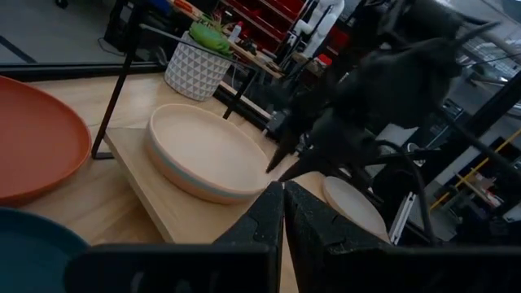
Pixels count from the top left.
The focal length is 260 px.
Find the left/right offset of the bright blue plate located at 41,244 relative to the tips of the gripper.
Options: 19.7 centimetres to the left | 19.7 centimetres to the right
-> 19.7 centimetres to the left
What's the camera depth reading for the bright blue plate located at 41,244?
Options: 47.2 centimetres | 10.3 centimetres | 22.0 centimetres
-> 22.0 centimetres
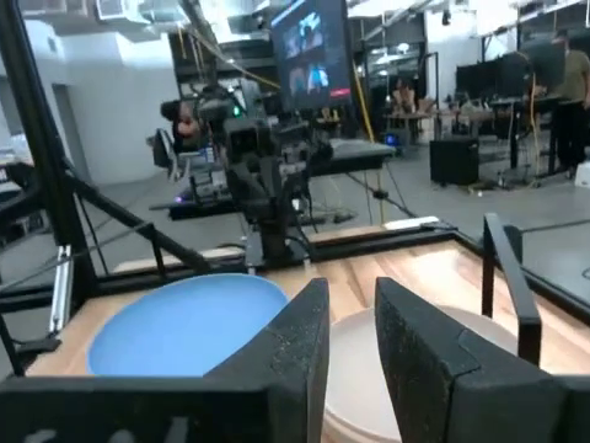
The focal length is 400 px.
Find the left/right offset of the bright blue plate located at 175,334 relative to the tips of the gripper.
Options: 17.4 centimetres to the right | 17.4 centimetres to the left
-> 17.4 centimetres to the left
What's the camera depth reading for the bright blue plate located at 175,334?
Options: 44.8 centimetres | 64.6 centimetres
-> 44.8 centimetres
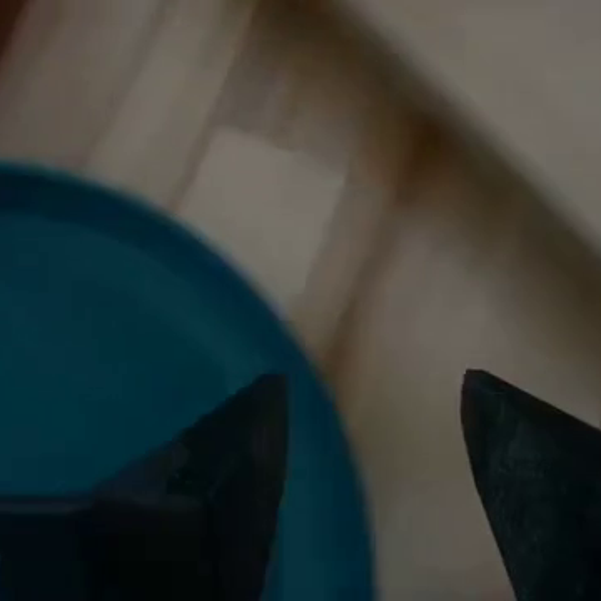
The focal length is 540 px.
Find the left/right offset of the bright blue plate located at 29,328 relative to the tips of the gripper.
Options: 9.6 centimetres to the right | 9.6 centimetres to the left
-> 9.6 centimetres to the left
What's the camera depth reading for the bright blue plate located at 29,328?
Options: 8.7 centimetres | 5.1 centimetres | 3.0 centimetres | 15.0 centimetres
-> 15.0 centimetres
